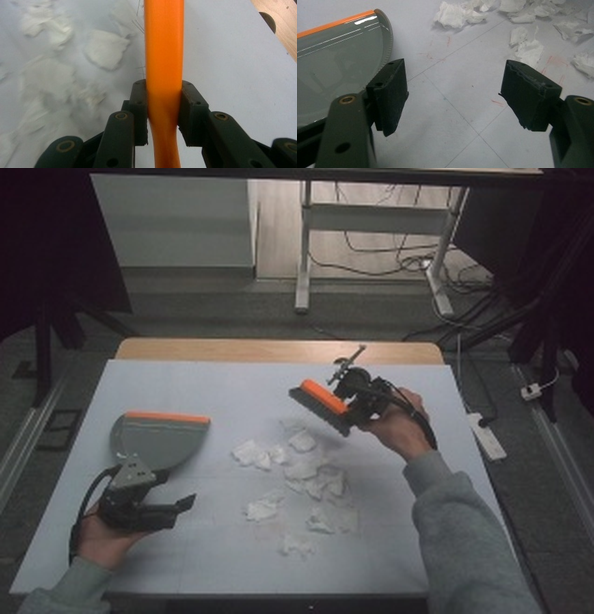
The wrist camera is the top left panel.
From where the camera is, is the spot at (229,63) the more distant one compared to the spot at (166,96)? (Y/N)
Y
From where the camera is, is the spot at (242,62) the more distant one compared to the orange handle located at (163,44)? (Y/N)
Y
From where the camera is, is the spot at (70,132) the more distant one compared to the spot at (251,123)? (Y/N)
N
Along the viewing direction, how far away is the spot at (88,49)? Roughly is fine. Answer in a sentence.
Along the camera's viewing axis, the spot at (88,49) is 18 cm out.
